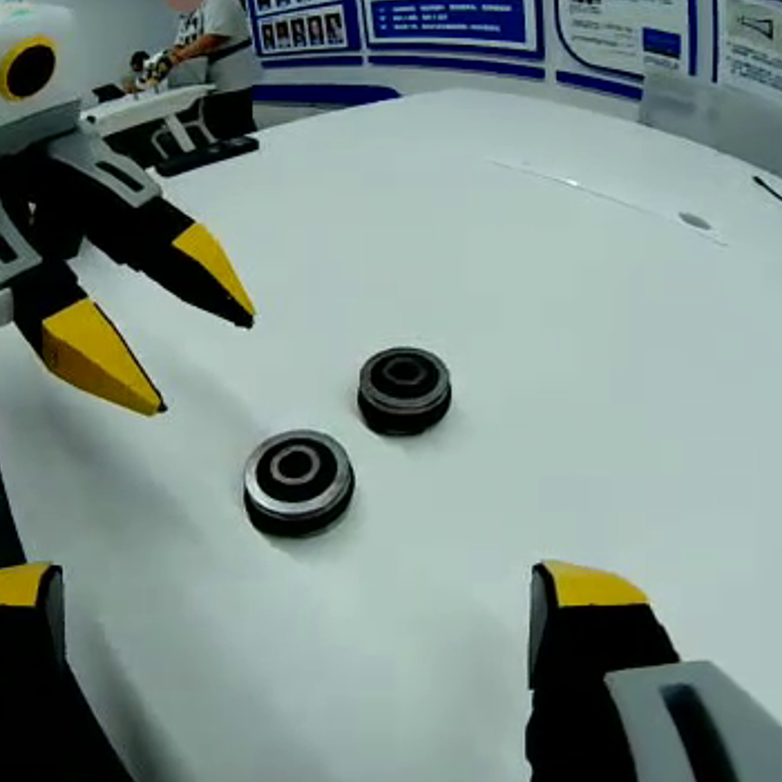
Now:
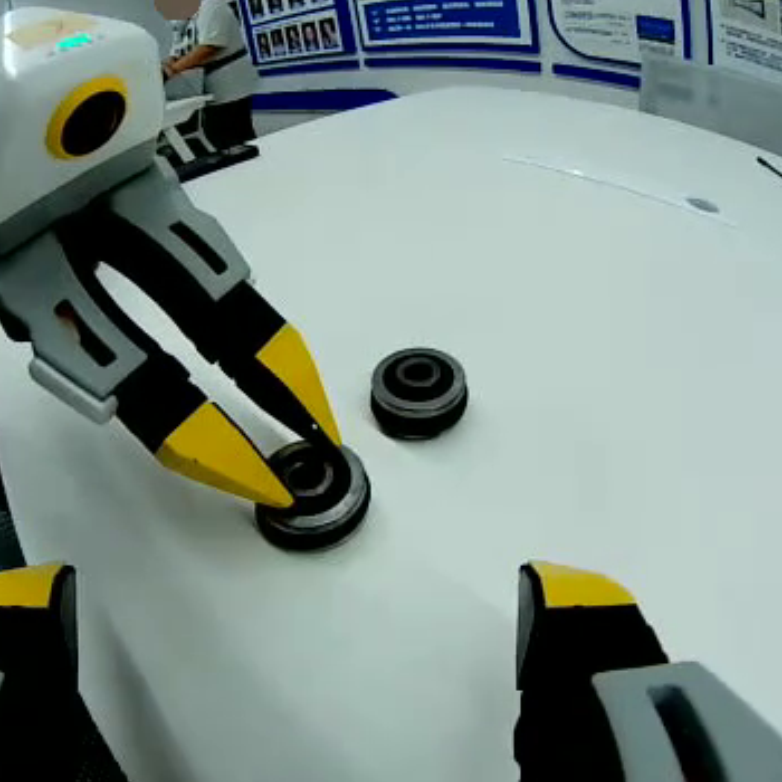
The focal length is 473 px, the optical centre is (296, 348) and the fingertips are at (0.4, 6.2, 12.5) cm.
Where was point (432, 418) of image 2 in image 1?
[417, 415]
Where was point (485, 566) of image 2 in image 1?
[472, 561]
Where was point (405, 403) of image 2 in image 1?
[391, 399]
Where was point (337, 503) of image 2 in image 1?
[322, 492]
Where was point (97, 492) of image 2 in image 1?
[89, 473]
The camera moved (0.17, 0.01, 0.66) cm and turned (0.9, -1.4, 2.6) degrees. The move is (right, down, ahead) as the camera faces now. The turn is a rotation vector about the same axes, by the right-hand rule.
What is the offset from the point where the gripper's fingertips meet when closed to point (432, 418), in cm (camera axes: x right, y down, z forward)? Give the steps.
Match in image 1: (417, 415)
Lens distortion: small
With the camera's turn undone = (417, 415) rotated by (-0.9, 1.4, -2.6) degrees = (433, 417)
Shift in x = 433 − 432 = 1 px, too small to triangulate
Depth by eye ≈ 18.6 cm
Right of the camera ≈ 5.5 cm
Down from the camera ≈ 2.9 cm
From the fingertips = (right, down, depth) − fingertips = (5.5, 2.9, 18.6) − (0.4, 6.2, 12.5) = (5.1, -3.3, 6.1) cm
Between the fingers? no
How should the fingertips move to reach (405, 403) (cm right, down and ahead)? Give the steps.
Match in image 1: (391, 399)
Lens distortion: small
With the camera's turn undone = (391, 399) rotated by (-0.9, 1.4, -2.6) degrees = (406, 402)
Shift in x = 406 − 405 = 1 px, too small to triangulate
Depth by eye ≈ 18.9 cm
Right of the camera = (x − centre x) × depth ÷ focal length = (405 − 296) × 18.9 ÷ 473 = 4.4 cm
Down from the camera = (y − centre y) × depth ÷ focal length = (403 − 348) × 18.9 ÷ 473 = 2.2 cm
From the fingertips = (right, down, depth) − fingertips = (4.4, 2.2, 18.9) − (0.4, 6.2, 12.5) = (4.0, -4.0, 6.4) cm
Between the fingers? no
